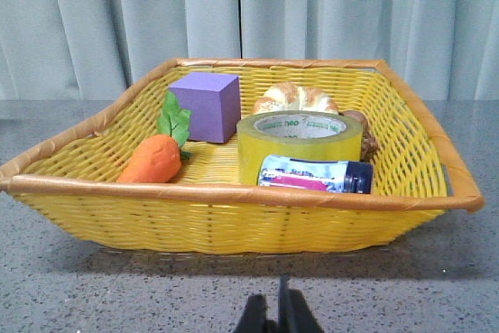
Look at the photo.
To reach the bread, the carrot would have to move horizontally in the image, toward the right.
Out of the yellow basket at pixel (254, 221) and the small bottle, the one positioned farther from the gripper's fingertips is the small bottle.
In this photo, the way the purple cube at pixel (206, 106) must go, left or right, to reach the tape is right.
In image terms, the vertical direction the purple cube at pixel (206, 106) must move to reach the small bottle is down.
